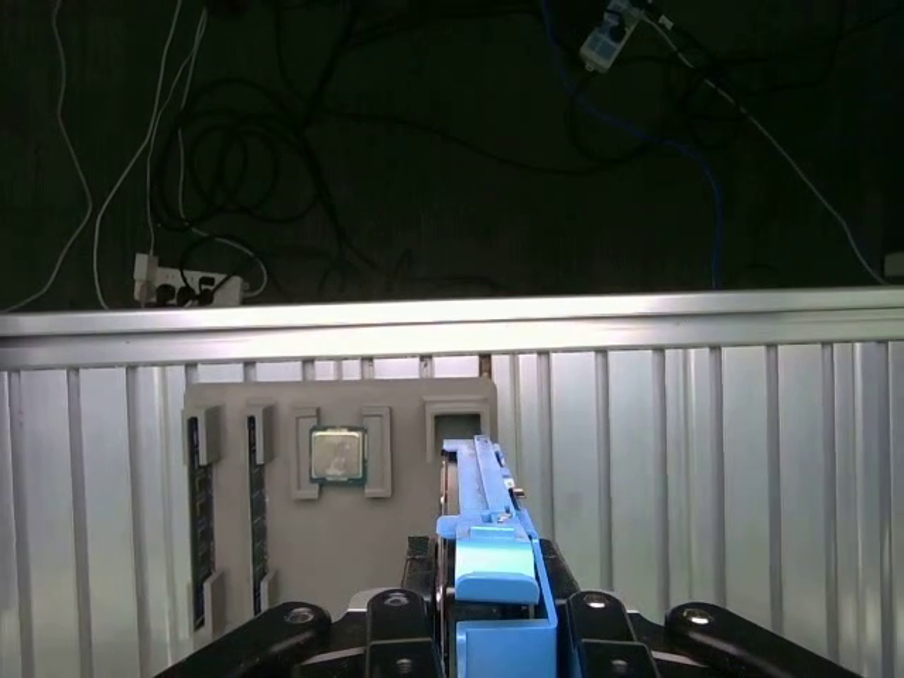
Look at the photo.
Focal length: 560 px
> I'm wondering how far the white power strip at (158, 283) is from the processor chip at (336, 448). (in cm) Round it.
100cm
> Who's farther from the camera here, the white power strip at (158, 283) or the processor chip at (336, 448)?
the white power strip
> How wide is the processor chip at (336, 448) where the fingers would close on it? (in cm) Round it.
3cm
